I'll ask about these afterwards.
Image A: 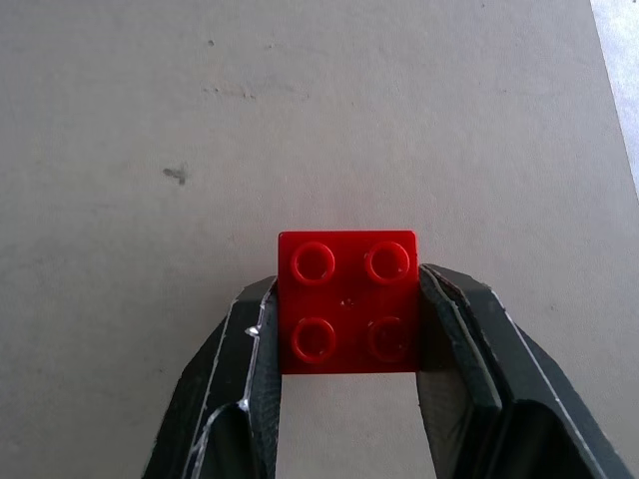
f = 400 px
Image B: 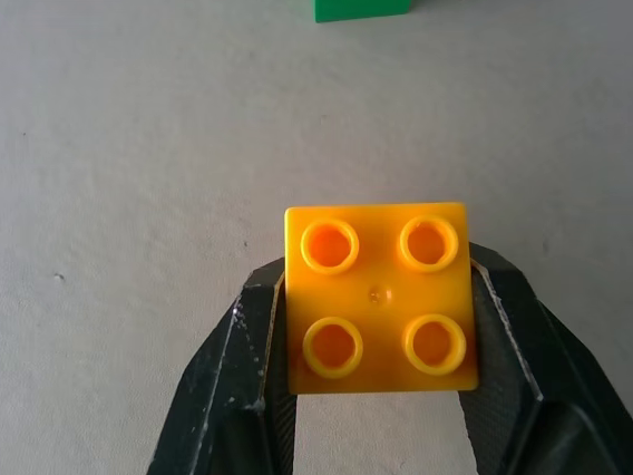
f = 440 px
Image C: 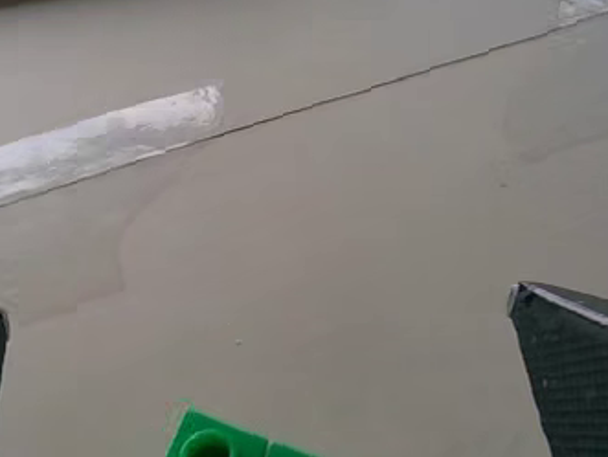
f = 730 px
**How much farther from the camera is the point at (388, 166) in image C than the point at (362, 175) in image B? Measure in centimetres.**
8.0 cm

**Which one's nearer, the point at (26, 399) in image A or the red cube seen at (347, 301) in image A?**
the red cube seen at (347, 301) in image A

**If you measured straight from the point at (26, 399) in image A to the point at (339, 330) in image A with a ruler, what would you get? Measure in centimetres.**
about 9.7 cm

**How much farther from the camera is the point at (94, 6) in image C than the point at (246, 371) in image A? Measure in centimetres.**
18.1 cm

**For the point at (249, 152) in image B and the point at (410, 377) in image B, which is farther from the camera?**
the point at (249, 152) in image B

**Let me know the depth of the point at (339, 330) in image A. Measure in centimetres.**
about 8.3 cm

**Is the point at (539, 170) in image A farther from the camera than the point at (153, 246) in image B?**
yes

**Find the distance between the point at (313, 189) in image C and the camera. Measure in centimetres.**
about 20.4 cm

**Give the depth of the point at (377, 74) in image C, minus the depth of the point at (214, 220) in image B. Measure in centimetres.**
10.4 cm

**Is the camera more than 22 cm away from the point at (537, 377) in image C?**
no

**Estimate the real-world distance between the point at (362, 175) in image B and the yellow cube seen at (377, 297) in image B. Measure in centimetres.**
about 5.9 cm

